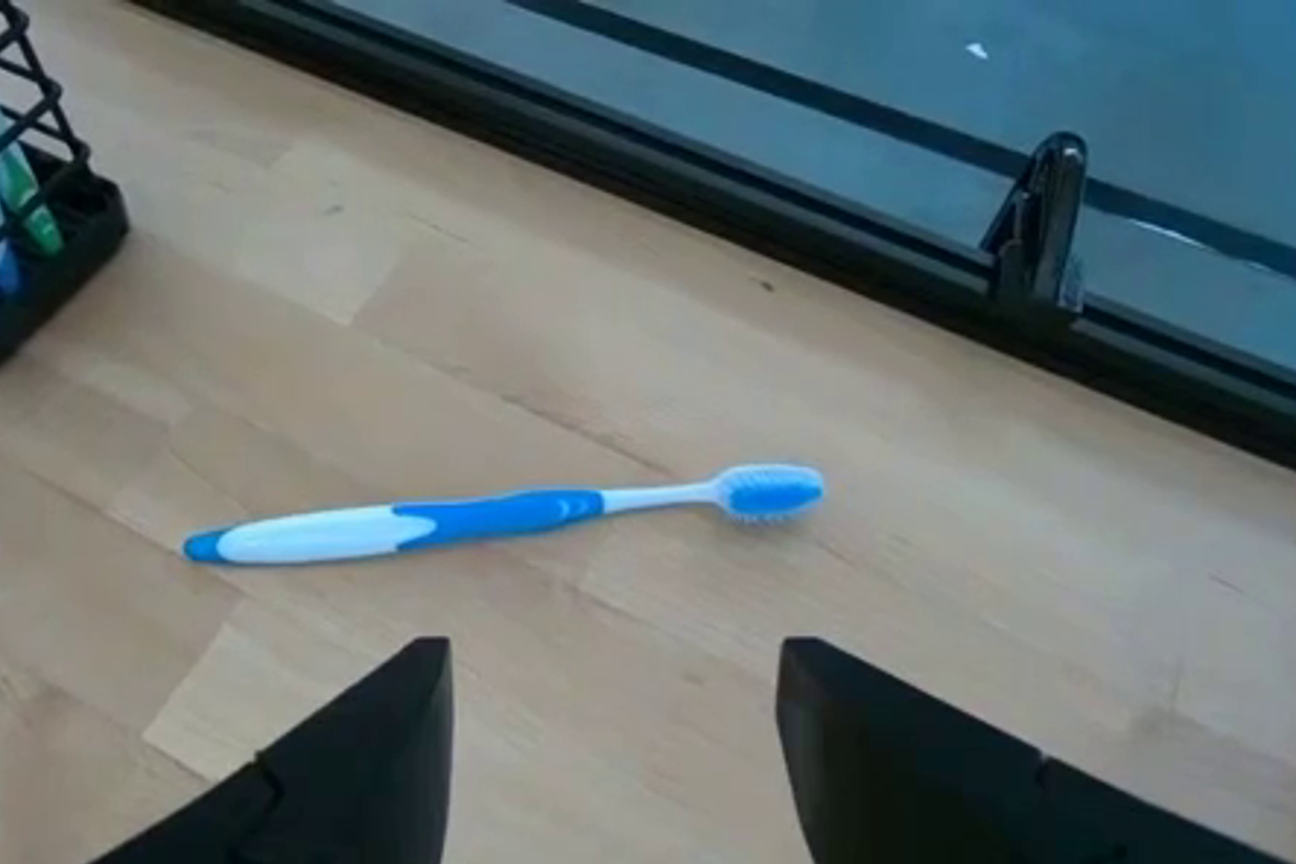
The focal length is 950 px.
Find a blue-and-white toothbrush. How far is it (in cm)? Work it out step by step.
Position in the image: (500, 523)
Opposite edges: (182, 548), (821, 486)
Span in the image = √((821 − 182)² + (548 − 486)²) = 642 px
Real span ≈ 18.1 cm
Depth = focal length × real span / span in the image = 950 × 18.1 / 642 = 26.8 cm
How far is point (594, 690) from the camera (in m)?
0.253
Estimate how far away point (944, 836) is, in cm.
7.2
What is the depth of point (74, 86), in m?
0.363
